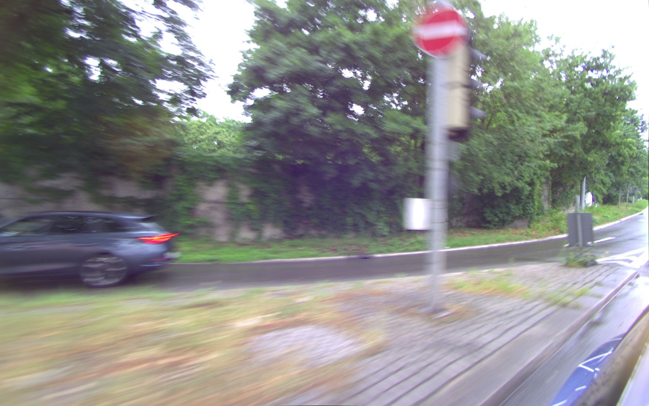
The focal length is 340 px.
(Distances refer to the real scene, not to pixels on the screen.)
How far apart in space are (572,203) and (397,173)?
84.7 ft

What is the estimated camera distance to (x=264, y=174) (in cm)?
1206

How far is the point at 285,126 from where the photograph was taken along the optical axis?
407 inches

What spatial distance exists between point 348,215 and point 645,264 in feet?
27.3

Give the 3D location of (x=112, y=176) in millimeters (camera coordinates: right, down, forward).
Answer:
(-8355, -872, 13523)

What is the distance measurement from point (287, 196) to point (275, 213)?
796mm

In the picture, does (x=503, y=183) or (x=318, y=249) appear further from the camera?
(x=503, y=183)

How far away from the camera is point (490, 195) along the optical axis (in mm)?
18410

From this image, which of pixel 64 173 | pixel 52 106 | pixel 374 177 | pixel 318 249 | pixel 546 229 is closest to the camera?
pixel 318 249

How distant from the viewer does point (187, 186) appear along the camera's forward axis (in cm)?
1165

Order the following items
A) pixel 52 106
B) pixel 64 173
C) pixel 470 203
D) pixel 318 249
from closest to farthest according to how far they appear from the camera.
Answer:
pixel 318 249
pixel 64 173
pixel 52 106
pixel 470 203

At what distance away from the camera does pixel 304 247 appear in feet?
36.8

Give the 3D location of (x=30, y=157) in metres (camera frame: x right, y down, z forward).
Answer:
(-10.11, -1.41, 11.73)

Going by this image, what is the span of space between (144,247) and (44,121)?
9.75 meters

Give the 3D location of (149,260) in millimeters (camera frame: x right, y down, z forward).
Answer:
(-3401, 1167, 6704)

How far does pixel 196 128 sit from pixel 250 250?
44861 millimetres

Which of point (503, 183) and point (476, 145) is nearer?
point (476, 145)

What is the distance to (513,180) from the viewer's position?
16478 millimetres

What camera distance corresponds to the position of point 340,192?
12891 millimetres

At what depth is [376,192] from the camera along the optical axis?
42.8 feet

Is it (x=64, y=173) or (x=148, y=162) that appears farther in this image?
(x=64, y=173)

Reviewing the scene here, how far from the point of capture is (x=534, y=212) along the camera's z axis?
57.8 ft

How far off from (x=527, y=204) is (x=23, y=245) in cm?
2000
